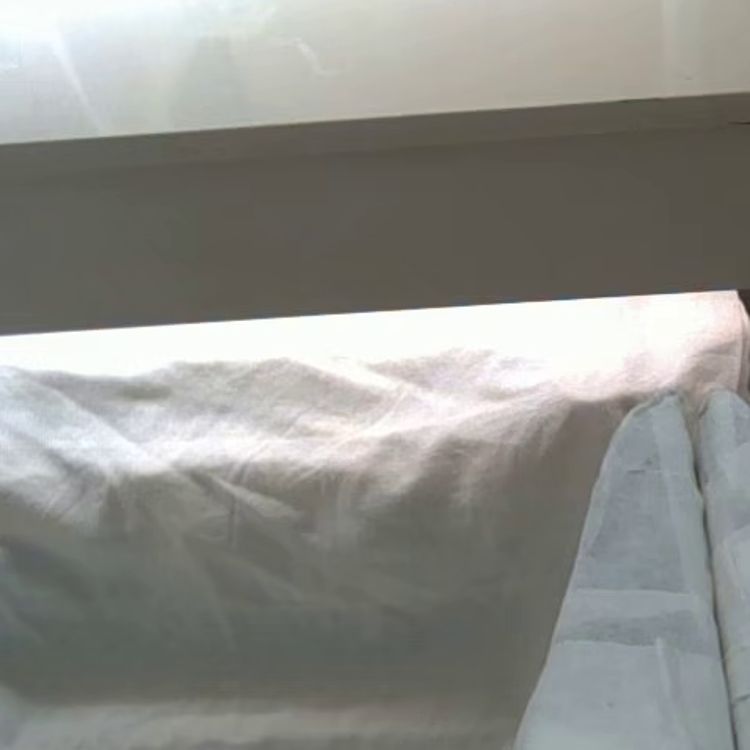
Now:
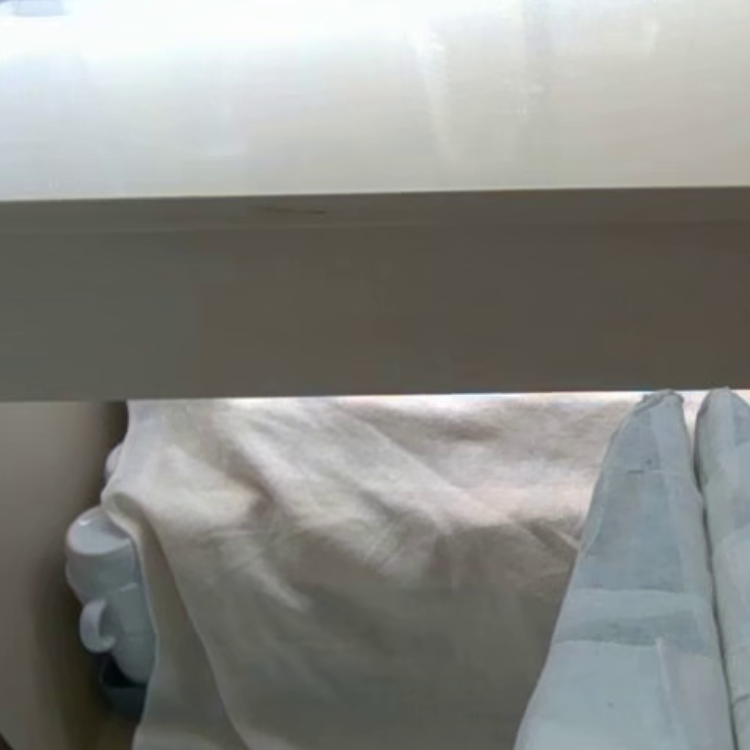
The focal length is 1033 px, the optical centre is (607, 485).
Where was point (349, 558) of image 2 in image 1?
[33, 511]
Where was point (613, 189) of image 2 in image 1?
[10, 143]
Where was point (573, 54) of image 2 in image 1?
[78, 34]
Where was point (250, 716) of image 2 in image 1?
out of view
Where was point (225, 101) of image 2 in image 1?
out of view
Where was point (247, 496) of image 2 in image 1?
out of view
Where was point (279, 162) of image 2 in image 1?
out of view
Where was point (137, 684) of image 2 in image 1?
out of view
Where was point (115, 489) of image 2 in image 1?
out of view
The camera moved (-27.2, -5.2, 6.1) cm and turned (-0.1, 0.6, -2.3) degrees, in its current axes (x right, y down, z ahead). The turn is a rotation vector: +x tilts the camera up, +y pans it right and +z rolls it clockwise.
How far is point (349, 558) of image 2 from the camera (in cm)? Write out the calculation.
Match in image 1: (33, 511)
Lens distortion: small
Without the rotation = (33, 511) rotated by (0.1, -0.6, 2.3) degrees = (18, 486)
Shift in x = 18 − 349 = -331 px
Pixels from centre = 18 − 607 = -589 px
Depth = (focal length × move right − pixels from centre × move ahead) / shift = (1033 × (-27.2) − (-589) × 6.1) / (-331) = (-28097.6 − (-3592.9)) / (-331) = -24504.7 / (-331) = 74.0 cm
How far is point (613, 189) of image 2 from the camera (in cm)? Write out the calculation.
Match in image 1: (10, 143)
Lens distortion: small
Without the rotation = (10, 143) rotated by (0.1, -0.6, 2.3) degrees = (9, 115)
Shift in x = 9 − 613 = -604 px
Pixels from centre = 9 − 607 = -598 px
Depth = (focal length × move right − pixels from centre × move ahead) / shift = (1033 × (-27.2) − (-598) × 6.1) / (-604) = (-28097.6 − (-3647.8)) / (-604) = -24449.8 / (-604) = 40.5 cm
